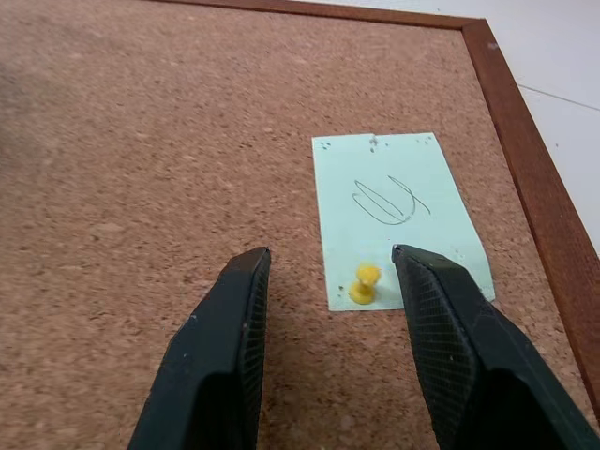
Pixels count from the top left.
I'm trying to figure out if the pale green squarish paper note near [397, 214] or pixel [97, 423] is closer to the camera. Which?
pixel [97, 423]
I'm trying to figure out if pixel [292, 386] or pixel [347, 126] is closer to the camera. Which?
pixel [292, 386]
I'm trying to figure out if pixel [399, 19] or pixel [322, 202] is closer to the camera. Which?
pixel [322, 202]
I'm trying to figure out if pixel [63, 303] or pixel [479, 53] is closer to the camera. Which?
pixel [63, 303]
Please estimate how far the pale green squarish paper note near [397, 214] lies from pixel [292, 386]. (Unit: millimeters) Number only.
69
